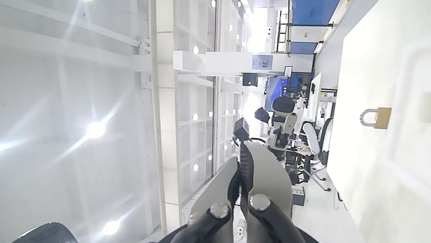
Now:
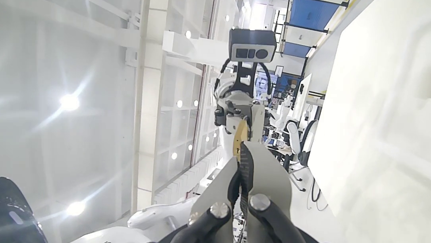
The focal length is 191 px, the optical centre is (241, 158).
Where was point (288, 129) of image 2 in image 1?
[305, 130]
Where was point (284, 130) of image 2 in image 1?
[301, 132]
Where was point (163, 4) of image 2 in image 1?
[169, 26]
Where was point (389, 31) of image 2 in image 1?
[389, 43]
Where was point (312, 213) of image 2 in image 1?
[340, 212]
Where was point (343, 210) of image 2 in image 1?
[363, 221]
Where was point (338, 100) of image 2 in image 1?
[348, 108]
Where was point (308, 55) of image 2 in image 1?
[316, 50]
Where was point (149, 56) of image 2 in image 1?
[161, 77]
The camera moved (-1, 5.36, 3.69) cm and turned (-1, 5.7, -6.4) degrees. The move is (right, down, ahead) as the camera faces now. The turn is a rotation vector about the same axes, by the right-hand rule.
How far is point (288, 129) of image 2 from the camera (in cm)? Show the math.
In image 1: (305, 130)
Lens distortion: small
Without the rotation = (305, 130) rotated by (1, -5.7, 6.4) degrees = (287, 134)
Parallax in y = 134 − 129 = 5 px, too small to triangulate
Depth ≈ 274.3 cm
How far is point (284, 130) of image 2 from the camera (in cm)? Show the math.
In image 1: (301, 132)
Lens distortion: small
Without the rotation = (301, 132) rotated by (1, -5.7, 6.4) degrees = (283, 135)
Parallax in y = 135 − 130 = 5 px, too small to triangulate
Depth ≈ 288.4 cm
